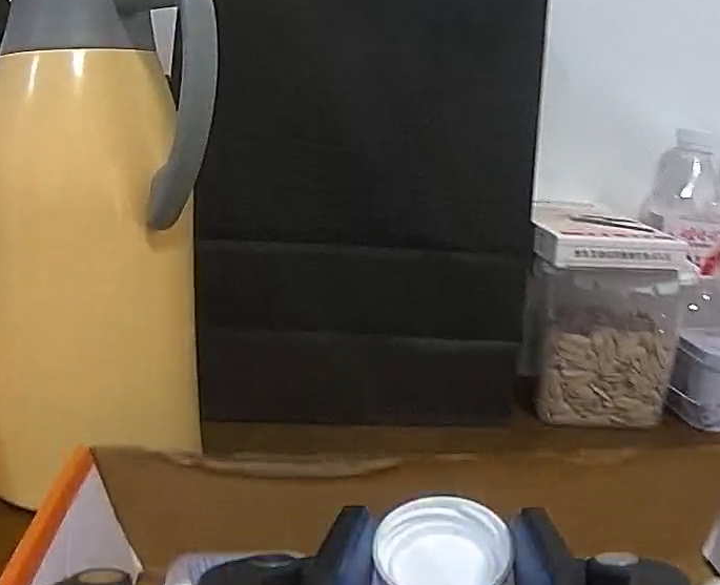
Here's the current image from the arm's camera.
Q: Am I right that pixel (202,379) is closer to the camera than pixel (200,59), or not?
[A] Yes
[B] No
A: [B]
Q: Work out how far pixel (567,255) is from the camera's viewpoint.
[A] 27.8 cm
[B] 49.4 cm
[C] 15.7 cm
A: [B]
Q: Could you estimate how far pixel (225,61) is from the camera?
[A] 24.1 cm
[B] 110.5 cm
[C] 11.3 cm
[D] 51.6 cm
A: [D]
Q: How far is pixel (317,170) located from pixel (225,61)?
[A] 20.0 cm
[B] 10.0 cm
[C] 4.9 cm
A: [B]
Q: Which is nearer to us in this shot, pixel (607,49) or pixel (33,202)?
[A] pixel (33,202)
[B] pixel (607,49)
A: [A]
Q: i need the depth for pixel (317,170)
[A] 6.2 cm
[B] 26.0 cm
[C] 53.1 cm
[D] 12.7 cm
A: [C]
